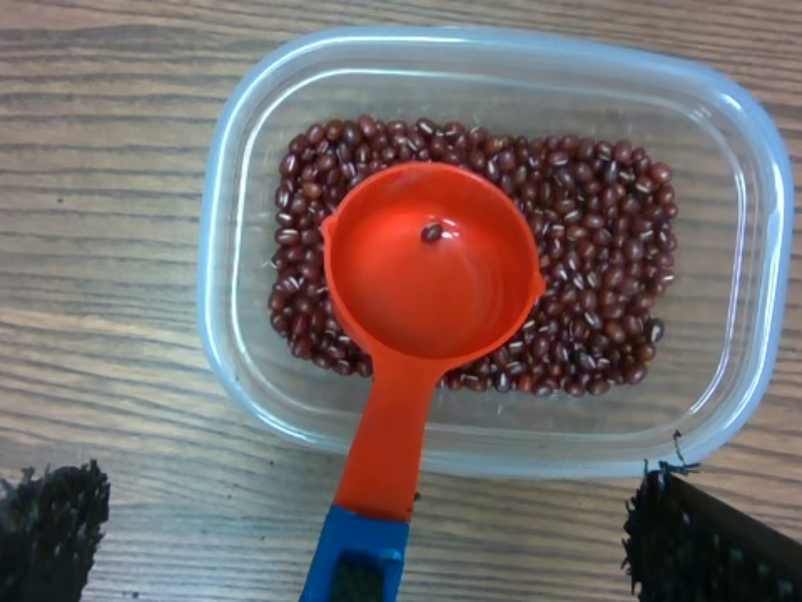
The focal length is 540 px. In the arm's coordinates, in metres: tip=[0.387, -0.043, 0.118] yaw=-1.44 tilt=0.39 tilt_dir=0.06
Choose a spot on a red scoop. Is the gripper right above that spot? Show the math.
Red scoop: at (435, 298)
Spot straight below the gripper: (368, 422)
Offset right in the picture ≈ 0.021 m
Offset up in the picture ≈ 0.031 m
Picture right, in the arm's axes = (cos(yaw), sin(yaw)) = (cos(-1.44), sin(-1.44)) = (0.130, -0.991)
Picture up, in the arm's axes = (-sin(yaw), cos(yaw)) = (0.991, 0.130)
Move = offset right × picture right + offset up × picture up = 0.021 × (0.130, -0.991) + 0.031 × (0.991, 0.130) = (0.033, -0.017) m
Goal = tip + move = (0.387, -0.043) + (0.033, -0.017) = (0.420, -0.060) m
Distance to move = √(0.033² + (-0.017)²) = 0.037 m
Lined up (within 0.02 m)? 0.037 ≥ 0.02, so no
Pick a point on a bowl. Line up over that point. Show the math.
Bowl: at (517, 82)
Spot straight below the gripper: (368, 422)
Offset right in the picture ≈ 0.040 m
Offset up in the picture ≈ 0.093 m
Picture right, in the arm's axes = (cos(yaw), sin(yaw)) = (cos(-1.44), sin(-1.44)) = (0.130, -0.991)
Picture up, in the arm's axes = (-sin(yaw), cos(yaw)) = (0.991, 0.130)
Move = offset right × picture right + offset up × picture up = 0.040 × (0.130, -0.991) + 0.093 × (0.991, 0.130) = (0.097, -0.028) m
Goal = tip + move = (0.387, -0.043) + (0.097, -0.028) = (0.484, -0.071) m
Distance to move = √(0.097² + (-0.028)²) = 0.101 m
Lined up before moving (within 0.02 m)? 0.101 ≥ 0.02, so no
